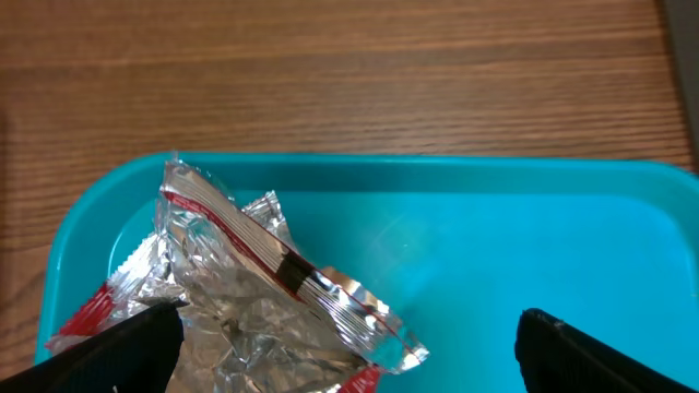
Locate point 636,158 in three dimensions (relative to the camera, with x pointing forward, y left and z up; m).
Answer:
(0.182, -0.148, 0.020)

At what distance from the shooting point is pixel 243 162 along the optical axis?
0.157 meters

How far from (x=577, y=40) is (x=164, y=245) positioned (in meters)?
0.226

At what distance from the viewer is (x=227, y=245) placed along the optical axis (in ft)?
0.390

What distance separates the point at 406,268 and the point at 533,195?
73mm

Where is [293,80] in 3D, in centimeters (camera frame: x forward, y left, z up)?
(18.1, 2.9, 6.0)

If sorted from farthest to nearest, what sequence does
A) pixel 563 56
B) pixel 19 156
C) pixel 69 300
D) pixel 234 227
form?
pixel 563 56, pixel 19 156, pixel 69 300, pixel 234 227

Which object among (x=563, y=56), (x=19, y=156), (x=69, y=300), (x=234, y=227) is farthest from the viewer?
(x=563, y=56)

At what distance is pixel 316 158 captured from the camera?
15.9 centimetres

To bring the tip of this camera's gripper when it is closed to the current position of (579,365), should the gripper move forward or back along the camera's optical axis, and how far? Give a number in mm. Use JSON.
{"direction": "back", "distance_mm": 24}

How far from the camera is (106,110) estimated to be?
6.83 inches

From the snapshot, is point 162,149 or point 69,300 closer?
point 69,300

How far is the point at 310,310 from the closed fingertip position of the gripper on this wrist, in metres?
0.025

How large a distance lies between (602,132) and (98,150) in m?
0.254

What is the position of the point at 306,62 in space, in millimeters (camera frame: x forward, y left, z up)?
(183, 23, 69)

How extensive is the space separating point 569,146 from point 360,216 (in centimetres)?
11.4

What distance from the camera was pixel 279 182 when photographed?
16.6 cm

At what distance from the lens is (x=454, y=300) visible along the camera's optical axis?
16.4cm

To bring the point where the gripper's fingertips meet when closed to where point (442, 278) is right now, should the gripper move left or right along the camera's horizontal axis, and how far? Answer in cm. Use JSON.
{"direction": "right", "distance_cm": 4.4}

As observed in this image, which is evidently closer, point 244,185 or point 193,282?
point 193,282

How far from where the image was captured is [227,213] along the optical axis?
0.392ft

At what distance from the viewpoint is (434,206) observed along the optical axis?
17.0 centimetres

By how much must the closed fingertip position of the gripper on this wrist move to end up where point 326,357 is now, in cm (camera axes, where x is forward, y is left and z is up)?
(2.3, 0.7, -2.0)

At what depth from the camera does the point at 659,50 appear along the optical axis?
0.193m

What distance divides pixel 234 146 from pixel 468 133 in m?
0.117

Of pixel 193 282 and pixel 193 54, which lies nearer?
pixel 193 282

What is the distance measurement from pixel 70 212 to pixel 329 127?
0.391ft
